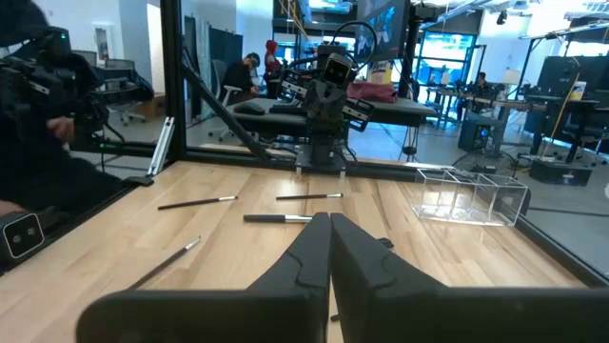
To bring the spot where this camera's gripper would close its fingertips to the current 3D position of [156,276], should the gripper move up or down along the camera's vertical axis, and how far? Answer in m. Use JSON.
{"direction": "down", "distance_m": 0.105}

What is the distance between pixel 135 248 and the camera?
0.418 metres

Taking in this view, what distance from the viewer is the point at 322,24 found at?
4.684 metres

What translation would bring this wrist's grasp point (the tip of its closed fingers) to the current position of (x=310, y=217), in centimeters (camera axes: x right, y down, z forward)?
(0.5, 5.8, 42.3)

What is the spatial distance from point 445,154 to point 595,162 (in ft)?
6.705

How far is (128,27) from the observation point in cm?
469.8

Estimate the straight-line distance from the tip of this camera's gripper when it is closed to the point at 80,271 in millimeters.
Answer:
388

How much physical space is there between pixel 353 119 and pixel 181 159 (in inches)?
17.60

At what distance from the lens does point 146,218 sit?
1.621 feet

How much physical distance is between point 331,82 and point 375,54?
660 mm

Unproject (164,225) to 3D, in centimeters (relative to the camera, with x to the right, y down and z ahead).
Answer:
(-21.4, 8.2, 48.0)

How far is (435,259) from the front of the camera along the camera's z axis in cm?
44.8

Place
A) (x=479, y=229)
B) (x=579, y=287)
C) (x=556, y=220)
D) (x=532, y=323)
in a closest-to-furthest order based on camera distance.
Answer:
1. (x=532, y=323)
2. (x=579, y=287)
3. (x=479, y=229)
4. (x=556, y=220)

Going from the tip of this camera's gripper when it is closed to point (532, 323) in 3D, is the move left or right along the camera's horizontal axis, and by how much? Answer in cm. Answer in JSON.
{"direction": "right", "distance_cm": 1.6}

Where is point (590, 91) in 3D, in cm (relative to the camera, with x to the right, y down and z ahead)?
(344.9, -96.6, 364.4)

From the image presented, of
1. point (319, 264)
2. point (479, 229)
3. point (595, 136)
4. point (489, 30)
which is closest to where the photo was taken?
point (319, 264)

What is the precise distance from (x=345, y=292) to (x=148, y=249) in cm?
40.8

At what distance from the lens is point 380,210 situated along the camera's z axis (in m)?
0.596

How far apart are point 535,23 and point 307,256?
5954 millimetres

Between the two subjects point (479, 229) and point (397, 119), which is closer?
point (479, 229)

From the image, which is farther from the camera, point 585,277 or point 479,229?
point 479,229

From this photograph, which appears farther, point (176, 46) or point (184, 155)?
point (184, 155)

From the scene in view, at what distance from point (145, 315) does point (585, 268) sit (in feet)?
1.905

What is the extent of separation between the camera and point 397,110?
3.468ft

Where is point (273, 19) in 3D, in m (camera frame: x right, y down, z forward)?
(-0.431, -2.368, 4.742)

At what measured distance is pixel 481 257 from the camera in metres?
0.463

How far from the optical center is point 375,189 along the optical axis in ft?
2.294
